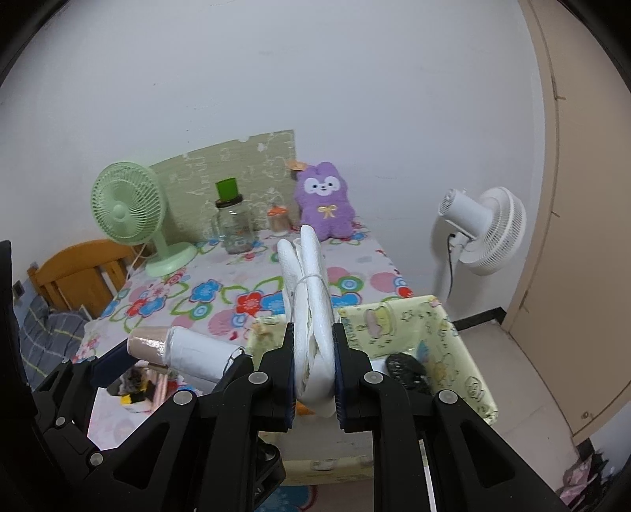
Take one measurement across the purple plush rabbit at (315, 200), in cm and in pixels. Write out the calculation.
Actual size ≈ 13.4 cm
Opposite edges: (296, 203), (348, 197)
Size in the image = √((348 - 296)² + (203 - 197)²) = 52 px
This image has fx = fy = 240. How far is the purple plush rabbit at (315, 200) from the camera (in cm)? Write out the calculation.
Distance = focal length × actual size / size in the image = 240 × 13.4 / 52 = 61.8 cm
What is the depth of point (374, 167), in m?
0.657
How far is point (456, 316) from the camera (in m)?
1.052
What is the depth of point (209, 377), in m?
0.124
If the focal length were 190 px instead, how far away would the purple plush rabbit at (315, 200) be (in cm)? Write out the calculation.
Distance = focal length × actual size / size in the image = 190 × 13.4 / 52 = 49.0 cm
